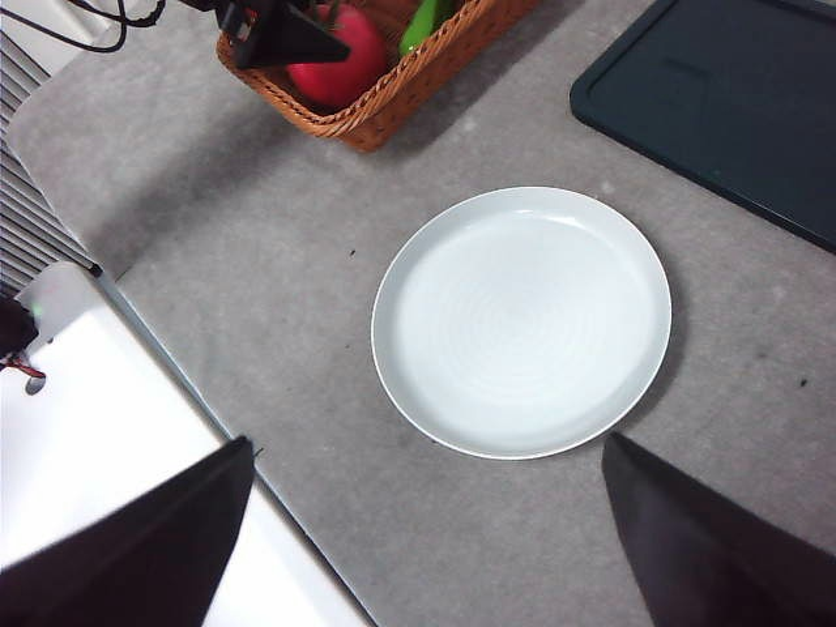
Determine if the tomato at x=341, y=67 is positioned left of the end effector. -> Yes.
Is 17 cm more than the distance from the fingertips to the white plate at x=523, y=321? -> No.
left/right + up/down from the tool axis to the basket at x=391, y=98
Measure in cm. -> Left by 2.7 cm / up by 6.2 cm.
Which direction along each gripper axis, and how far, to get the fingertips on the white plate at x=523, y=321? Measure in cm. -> Right by 6.0 cm / down by 7.0 cm / forward by 24.5 cm.
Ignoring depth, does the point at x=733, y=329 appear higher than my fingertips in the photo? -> Yes.
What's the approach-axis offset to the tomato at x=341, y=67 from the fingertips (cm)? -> ~38.3 cm.
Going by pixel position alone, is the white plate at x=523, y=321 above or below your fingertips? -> Above.
